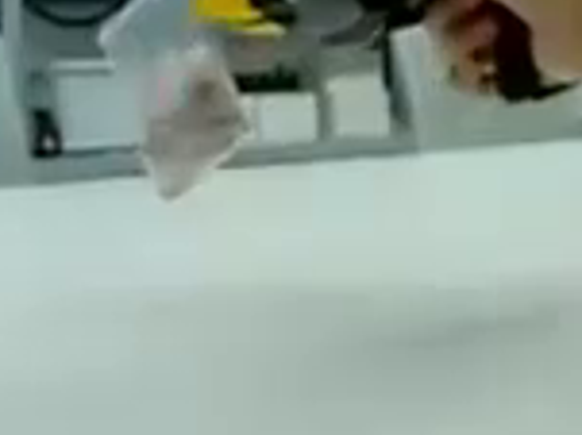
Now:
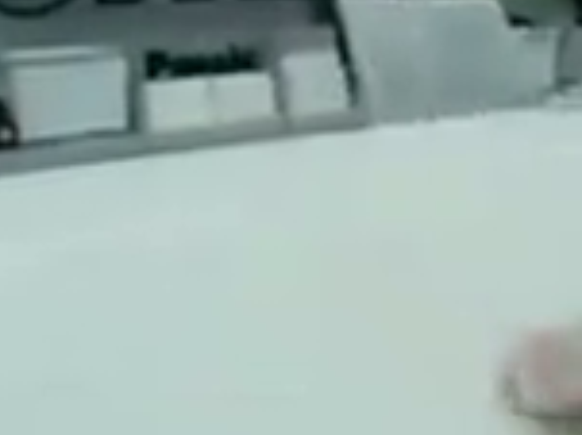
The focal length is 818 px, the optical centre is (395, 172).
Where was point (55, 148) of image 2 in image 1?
[99, 158]
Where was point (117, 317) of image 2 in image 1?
[166, 323]
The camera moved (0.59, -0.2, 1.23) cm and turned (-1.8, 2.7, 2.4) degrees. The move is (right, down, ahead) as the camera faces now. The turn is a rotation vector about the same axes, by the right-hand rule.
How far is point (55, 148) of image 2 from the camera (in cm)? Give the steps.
In image 1: (99, 158)
Lens distortion: too large to triangulate
Depth by eye: about 224.9 cm
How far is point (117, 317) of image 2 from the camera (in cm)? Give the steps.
In image 1: (166, 323)
Lens distortion: too large to triangulate
Depth by eye: about 38.7 cm
